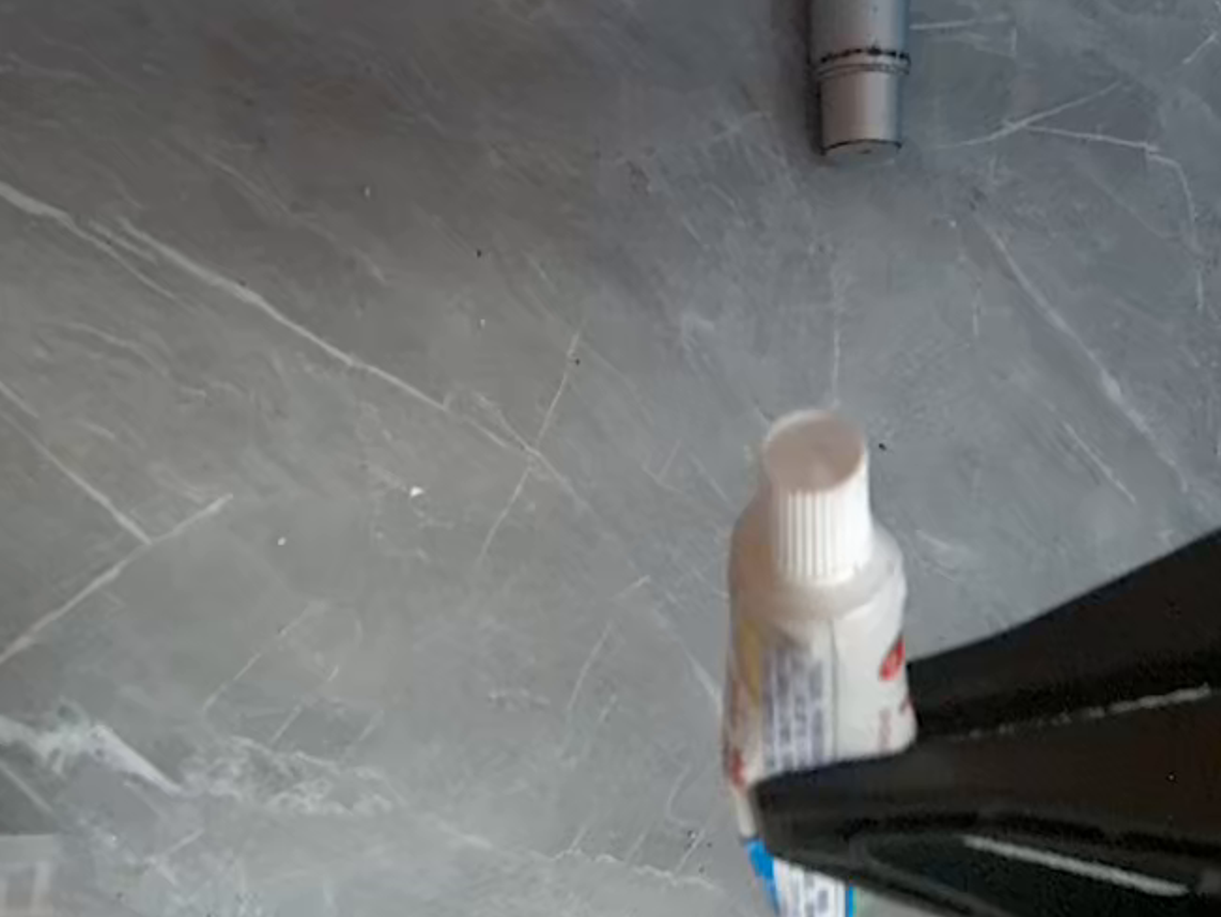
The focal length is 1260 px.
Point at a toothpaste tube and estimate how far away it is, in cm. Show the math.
Location: (818, 703)
Edges: (724, 706), (910, 706)
Span in pixels = 910 - 724 = 186 px
Real span ≈ 2.4 cm
Depth = focal length * real span / span in pixels = 1260 * 2.4 / 186 = 16.3 cm
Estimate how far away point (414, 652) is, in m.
0.32
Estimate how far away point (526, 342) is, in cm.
34.1
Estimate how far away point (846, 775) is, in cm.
16.1
